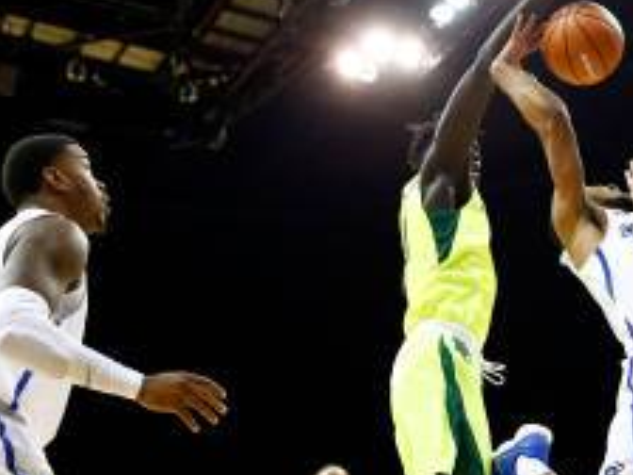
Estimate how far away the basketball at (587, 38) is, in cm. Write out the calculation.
Edge pixels: (538, 44), (625, 44)
Real span ~ 30.8 cm
Apparent span = 625 - 538 = 87 px
Focal length ~ 1500 px
Depth = focal length * real span / apparent span = 1500 * 30.8 / 87 = 531.0 cm
